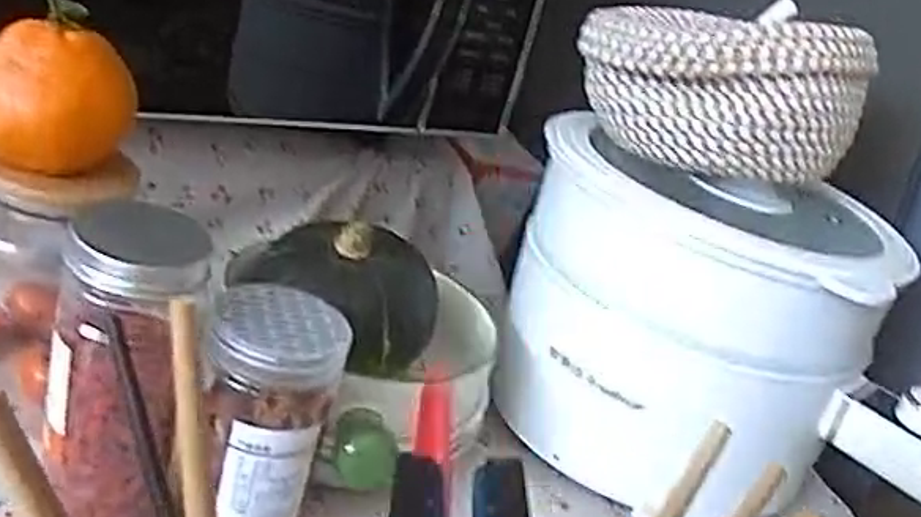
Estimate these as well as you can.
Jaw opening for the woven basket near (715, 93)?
Close to 84 mm.
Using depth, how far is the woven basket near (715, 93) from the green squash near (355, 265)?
I get 207 mm.
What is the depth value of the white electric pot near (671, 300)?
The camera is 475 mm from the white electric pot near (671, 300).
